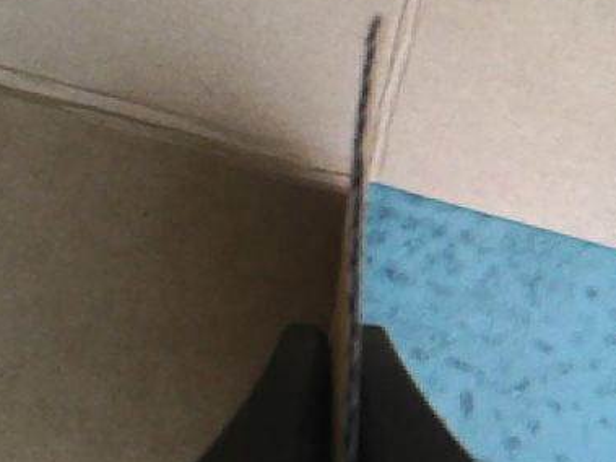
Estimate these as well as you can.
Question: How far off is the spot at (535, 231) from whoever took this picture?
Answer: Close to 19.3 cm.

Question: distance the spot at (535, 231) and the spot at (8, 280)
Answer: ~11.8 cm

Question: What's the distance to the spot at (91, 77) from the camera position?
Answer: Close to 15.8 cm.

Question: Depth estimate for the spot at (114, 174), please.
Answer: Approximately 16.0 cm.

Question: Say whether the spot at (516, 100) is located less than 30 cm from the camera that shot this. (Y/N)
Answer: Y

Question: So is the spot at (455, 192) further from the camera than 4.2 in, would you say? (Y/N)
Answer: Y

